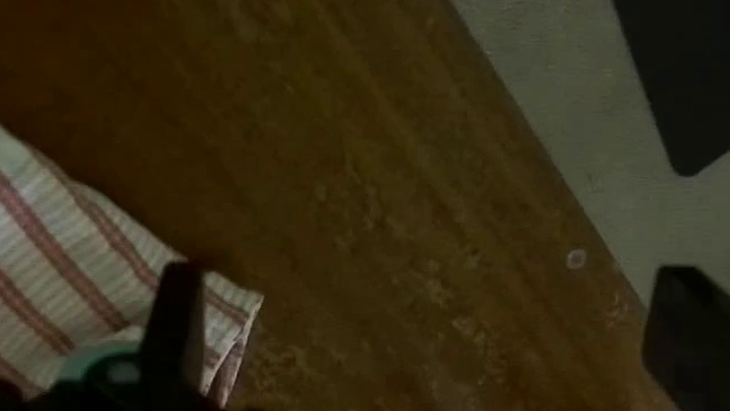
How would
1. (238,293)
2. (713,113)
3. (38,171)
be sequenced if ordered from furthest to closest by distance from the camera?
(713,113) > (238,293) > (38,171)

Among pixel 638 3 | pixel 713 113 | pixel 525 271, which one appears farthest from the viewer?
pixel 713 113

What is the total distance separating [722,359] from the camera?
14.2 centimetres

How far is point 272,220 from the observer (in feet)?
1.580

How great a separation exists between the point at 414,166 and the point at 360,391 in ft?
0.506

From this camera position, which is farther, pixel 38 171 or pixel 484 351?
pixel 484 351

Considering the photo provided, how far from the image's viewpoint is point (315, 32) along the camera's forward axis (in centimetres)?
45.5

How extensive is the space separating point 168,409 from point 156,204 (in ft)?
1.176

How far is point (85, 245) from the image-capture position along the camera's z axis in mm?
398

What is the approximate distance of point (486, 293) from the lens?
0.559 meters

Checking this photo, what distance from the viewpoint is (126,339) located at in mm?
399

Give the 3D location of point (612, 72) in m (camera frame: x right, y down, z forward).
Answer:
(0.416, -0.227, 1.476)

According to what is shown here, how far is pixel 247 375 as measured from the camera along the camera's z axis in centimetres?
50.9

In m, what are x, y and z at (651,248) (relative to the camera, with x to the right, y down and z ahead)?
(0.537, 0.083, 1.653)

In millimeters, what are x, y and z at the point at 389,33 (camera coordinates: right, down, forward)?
(13, -97, 474)

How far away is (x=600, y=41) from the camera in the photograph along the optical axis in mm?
1445

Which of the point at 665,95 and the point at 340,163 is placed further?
the point at 665,95

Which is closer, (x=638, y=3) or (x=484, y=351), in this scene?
(x=484, y=351)

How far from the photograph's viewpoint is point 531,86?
1.419 m

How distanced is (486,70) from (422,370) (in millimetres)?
201

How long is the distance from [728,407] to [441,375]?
43.5 cm

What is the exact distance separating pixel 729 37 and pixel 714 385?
1.562m

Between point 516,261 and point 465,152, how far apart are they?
3.50 inches
